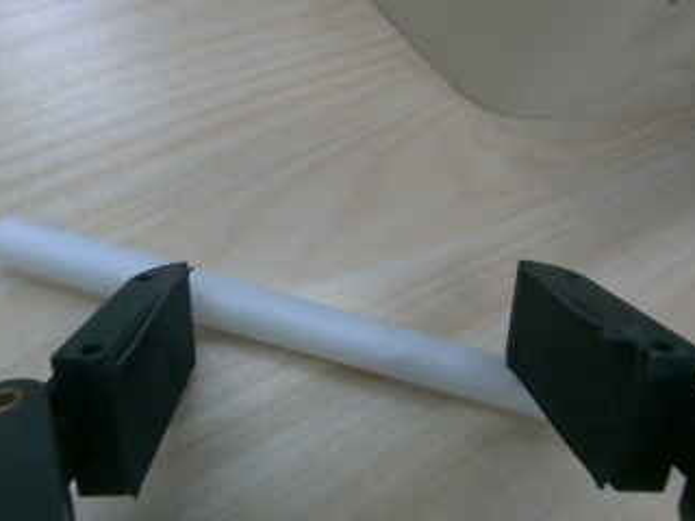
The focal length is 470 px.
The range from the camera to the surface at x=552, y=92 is 15cm.
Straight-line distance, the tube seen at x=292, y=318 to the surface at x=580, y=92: 12cm.
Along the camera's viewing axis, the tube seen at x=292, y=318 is 10cm out.
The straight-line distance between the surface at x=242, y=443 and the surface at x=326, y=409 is 2cm.
